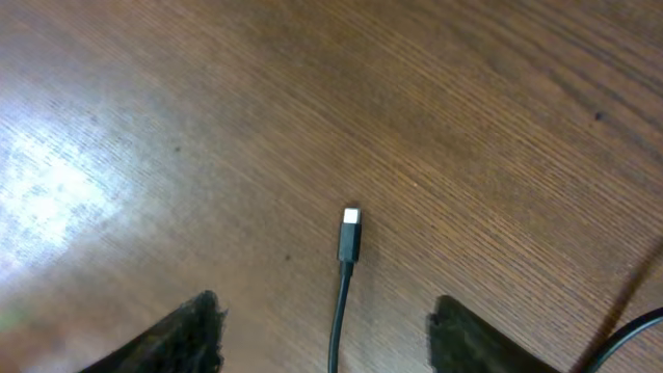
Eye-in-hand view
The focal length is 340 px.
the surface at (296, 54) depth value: 16.9 centimetres.
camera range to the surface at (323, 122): 16.7 centimetres.
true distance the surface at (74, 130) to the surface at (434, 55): 19.5 centimetres.
